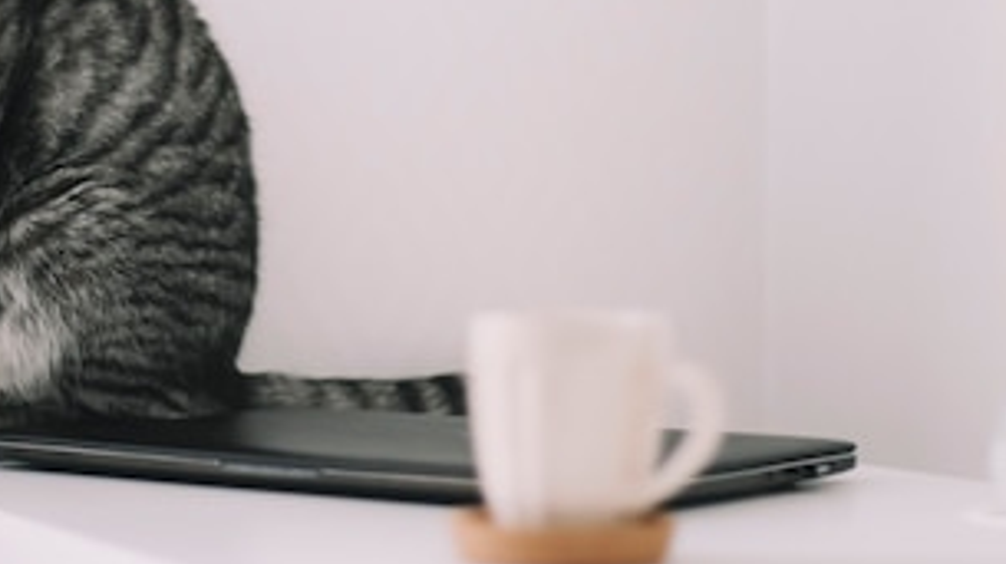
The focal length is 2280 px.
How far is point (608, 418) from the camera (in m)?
0.978
